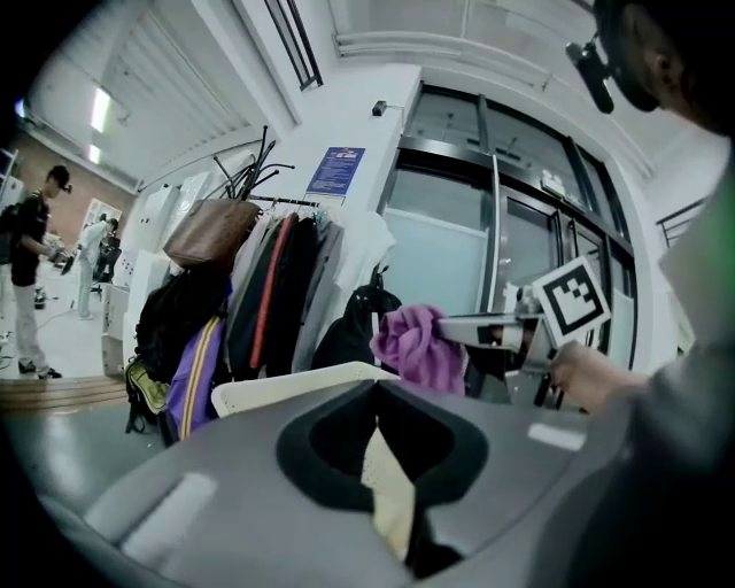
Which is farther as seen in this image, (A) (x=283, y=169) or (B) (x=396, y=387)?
(A) (x=283, y=169)

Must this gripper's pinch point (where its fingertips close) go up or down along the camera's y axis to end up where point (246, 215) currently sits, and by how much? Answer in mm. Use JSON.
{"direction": "up", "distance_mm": 329}

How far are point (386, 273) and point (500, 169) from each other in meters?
1.49

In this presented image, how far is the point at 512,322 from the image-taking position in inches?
5.97

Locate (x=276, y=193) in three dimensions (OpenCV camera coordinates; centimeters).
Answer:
(-69.6, -72.4, 105.3)

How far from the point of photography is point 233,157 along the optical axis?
0.60m

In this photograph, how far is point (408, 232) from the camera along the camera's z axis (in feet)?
4.28

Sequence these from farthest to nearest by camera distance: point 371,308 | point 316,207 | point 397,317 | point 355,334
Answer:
point 316,207 > point 371,308 > point 355,334 > point 397,317

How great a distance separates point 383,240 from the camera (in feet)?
2.54

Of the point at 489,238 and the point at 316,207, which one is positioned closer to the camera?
the point at 316,207

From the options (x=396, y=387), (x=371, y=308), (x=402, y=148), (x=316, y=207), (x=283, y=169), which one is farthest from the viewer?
(x=402, y=148)

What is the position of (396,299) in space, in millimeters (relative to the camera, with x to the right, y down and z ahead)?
(105, 24, 747)

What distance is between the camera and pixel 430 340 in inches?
7.95

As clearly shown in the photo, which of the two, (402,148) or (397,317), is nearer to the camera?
(397,317)

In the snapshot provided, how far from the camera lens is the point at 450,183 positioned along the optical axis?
137.7 centimetres

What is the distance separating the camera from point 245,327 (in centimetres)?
53.5

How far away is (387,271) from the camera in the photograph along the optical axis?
1.28 meters

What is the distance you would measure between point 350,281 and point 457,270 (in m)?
0.90

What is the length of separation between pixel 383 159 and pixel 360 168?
0.18m

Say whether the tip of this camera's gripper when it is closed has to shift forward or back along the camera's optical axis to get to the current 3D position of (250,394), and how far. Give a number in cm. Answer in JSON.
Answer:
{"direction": "forward", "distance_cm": 7.8}

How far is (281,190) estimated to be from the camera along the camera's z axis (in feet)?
3.46

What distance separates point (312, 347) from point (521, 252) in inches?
64.97

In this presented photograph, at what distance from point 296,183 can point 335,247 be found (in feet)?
2.69

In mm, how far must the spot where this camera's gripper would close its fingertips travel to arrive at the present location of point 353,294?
526

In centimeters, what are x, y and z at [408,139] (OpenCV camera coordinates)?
(33.8, -147.0, 130.8)

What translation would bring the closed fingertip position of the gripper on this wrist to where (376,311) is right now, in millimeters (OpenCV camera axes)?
(7, 24, 615)

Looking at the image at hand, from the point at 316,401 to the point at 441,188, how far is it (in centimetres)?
177.0
